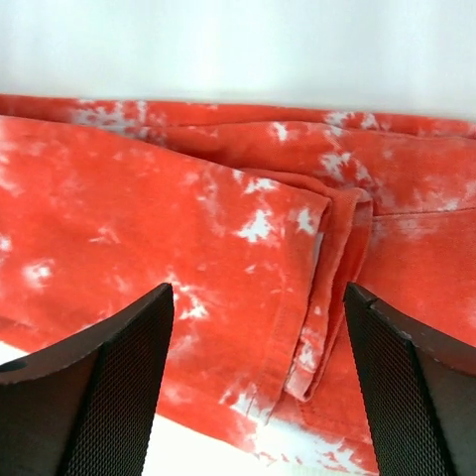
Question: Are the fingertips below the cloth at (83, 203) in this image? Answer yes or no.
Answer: Yes.

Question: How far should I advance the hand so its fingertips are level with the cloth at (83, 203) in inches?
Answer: 4.6

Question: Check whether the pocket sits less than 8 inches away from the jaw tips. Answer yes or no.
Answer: Yes.

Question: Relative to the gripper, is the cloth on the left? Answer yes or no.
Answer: Yes.

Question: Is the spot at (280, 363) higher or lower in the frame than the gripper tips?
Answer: Lower.

